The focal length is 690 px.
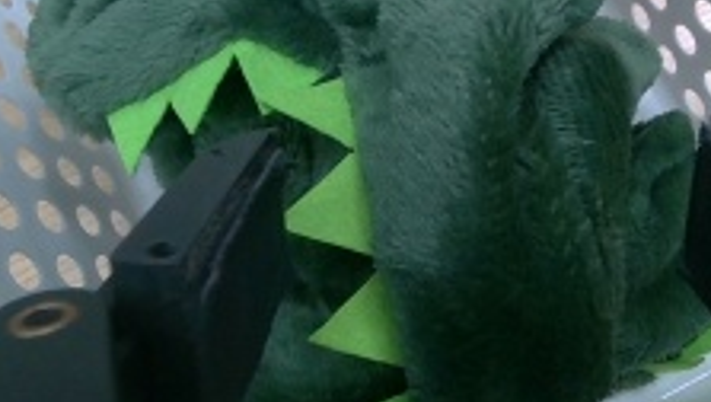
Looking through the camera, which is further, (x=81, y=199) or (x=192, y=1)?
(x=81, y=199)

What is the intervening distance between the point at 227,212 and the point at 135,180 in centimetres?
14.1

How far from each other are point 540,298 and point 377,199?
0.03 meters

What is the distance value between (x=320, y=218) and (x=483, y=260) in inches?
1.10

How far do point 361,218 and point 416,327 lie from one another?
0.02 m

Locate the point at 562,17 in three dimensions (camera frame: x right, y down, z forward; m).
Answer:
(0.032, -0.029, 0.103)

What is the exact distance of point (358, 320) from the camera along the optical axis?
10.8 centimetres

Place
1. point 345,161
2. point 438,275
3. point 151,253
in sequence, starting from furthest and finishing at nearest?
point 345,161, point 438,275, point 151,253

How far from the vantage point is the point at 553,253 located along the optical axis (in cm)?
9.4

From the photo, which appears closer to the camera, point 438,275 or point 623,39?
point 438,275

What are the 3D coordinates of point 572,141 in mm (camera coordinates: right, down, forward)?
(33, -9, 104)

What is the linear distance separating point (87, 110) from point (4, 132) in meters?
0.04

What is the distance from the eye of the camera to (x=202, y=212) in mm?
79

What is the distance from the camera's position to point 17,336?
6.7cm

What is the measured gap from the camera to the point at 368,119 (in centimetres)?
11.9

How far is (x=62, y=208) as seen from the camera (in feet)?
0.58

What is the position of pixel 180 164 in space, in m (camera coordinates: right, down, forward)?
(-0.036, -0.008, 0.146)

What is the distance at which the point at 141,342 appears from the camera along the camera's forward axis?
72mm

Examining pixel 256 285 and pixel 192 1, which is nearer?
pixel 256 285

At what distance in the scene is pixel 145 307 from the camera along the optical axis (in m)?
0.07

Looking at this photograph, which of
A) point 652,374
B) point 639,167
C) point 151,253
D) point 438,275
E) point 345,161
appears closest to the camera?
point 151,253

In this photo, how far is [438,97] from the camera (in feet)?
0.30
